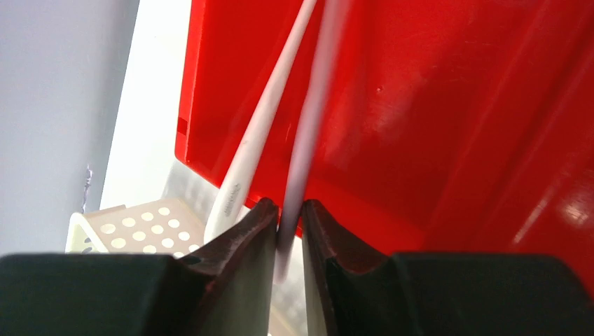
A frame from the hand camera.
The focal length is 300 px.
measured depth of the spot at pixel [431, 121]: 14.9 centimetres
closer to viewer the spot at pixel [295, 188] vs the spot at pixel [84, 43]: the spot at pixel [295, 188]
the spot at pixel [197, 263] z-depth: 6.8 centimetres
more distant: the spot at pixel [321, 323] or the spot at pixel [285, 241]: the spot at pixel [285, 241]
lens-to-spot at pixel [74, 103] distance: 29.5 centimetres
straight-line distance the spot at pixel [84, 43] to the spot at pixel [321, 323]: 31.3 centimetres
